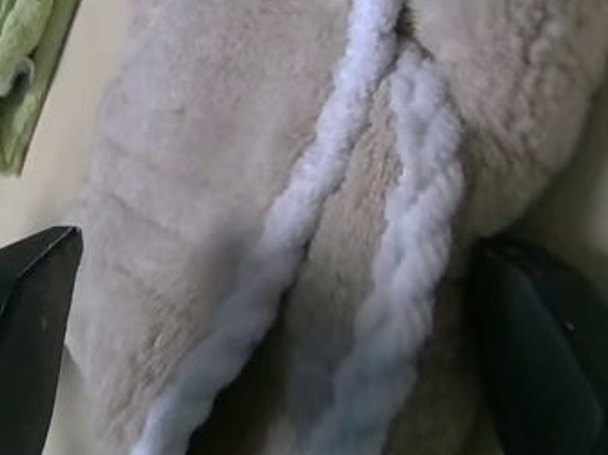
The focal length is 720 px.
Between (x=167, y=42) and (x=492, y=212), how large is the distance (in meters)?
0.097

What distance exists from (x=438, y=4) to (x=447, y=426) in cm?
7.1

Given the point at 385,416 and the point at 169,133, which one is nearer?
the point at 385,416

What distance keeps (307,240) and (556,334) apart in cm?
4.8

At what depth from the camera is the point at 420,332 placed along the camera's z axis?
115 millimetres

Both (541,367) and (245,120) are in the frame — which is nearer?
(541,367)

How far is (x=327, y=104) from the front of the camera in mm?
132

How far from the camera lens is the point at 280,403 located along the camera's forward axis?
0.130 meters

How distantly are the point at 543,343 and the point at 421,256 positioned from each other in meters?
0.023

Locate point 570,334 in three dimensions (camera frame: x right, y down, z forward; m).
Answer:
(0.032, 0.013, 0.094)

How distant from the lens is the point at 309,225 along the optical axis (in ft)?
0.427

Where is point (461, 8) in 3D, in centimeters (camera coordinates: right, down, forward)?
(2.6, -3.6, 12.1)

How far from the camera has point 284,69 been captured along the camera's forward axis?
0.144 metres

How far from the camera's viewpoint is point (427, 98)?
12.2 centimetres

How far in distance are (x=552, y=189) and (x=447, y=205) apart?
0.089 feet

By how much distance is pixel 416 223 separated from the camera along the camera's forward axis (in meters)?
0.117

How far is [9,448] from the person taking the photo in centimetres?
8.7

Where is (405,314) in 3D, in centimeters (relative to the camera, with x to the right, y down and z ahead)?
(1.5, 1.3, 11.5)

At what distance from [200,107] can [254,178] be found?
0.098 ft

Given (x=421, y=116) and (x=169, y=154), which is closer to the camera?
(x=421, y=116)

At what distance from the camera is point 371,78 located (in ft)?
0.419
